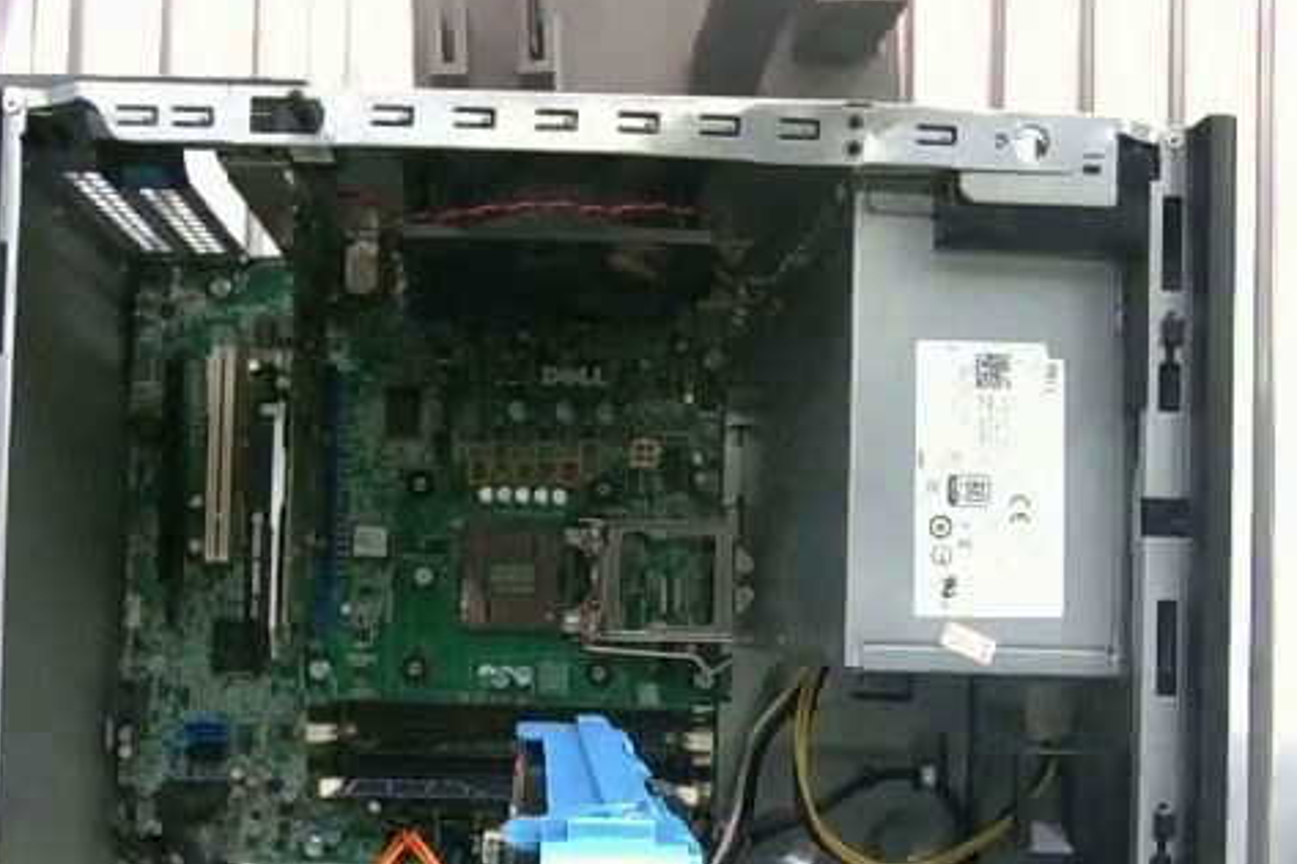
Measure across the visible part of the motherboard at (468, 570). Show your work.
Real size ≈ 24.6 cm
Opposite edges: (127, 555), (741, 583)
Size in pixels = √((741 − 127)² + (583 − 555)²) = 615 px
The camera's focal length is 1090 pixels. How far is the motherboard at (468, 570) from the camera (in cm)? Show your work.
Distance = focal length × real size ÷ size in pixels = 1090 × 24.6 ÷ 615 = 43.6 cm
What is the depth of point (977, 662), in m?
0.305
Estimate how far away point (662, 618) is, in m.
0.440
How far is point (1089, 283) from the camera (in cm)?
30.8
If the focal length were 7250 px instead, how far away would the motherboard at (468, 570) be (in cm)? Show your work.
Distance = focal length × real size ÷ size in pixels = 7250 × 24.6 ÷ 615 = 290.0 cm
